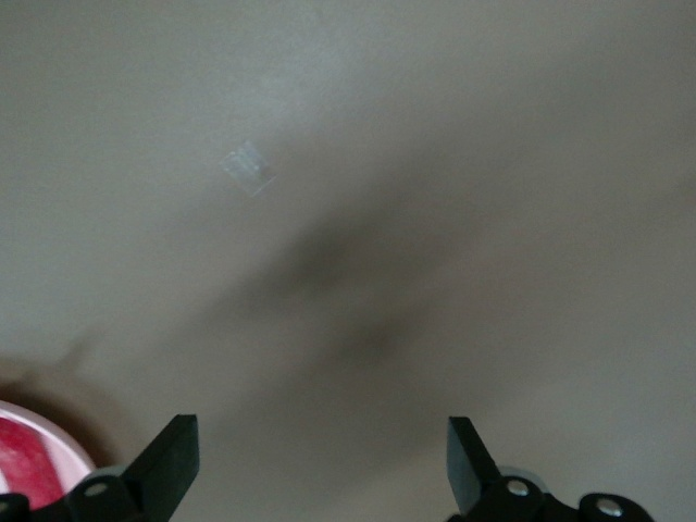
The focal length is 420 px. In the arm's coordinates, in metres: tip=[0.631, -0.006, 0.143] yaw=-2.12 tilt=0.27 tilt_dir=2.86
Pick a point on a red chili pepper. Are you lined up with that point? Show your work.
Red chili pepper: at (27, 468)
Spot straight below the gripper: (321, 282)
Error right in the image ≈ -0.215 m
Error up in the image ≈ -0.118 m
Image right, in the arm's axes = (cos(yaw), sin(yaw)) = (cos(-2.12), sin(-2.12)) = (-0.522, -0.853)
Image up, in the arm's axes = (-sin(yaw), cos(yaw)) = (0.853, -0.522)
Move = error right * image right + error up * image up = -0.215 * (-0.522, -0.853) + (-0.118) * (0.853, -0.522) = (0.012, 0.245) m
Target = tip + move = (0.631, -0.006) + (0.012, 0.245) = (0.643, 0.239) m
Length of the move = sqrt(0.012^2 + 0.245^2) = 0.245 m
Lined up (within 0.02 m)? 0.245 >= 0.02, so no
